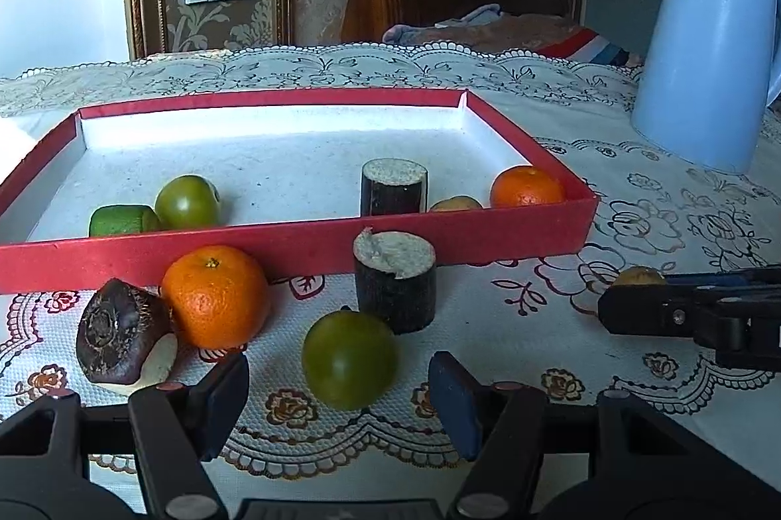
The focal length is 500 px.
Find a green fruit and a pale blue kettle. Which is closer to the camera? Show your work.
Green fruit: at (349, 359), depth ≈ 15.7 cm
Pale blue kettle: at (725, 45), depth ≈ 33.1 cm
Depths: 15.7 < 33.1
Closer: green fruit
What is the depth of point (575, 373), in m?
0.181
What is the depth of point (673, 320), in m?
0.141
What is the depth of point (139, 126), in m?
0.351
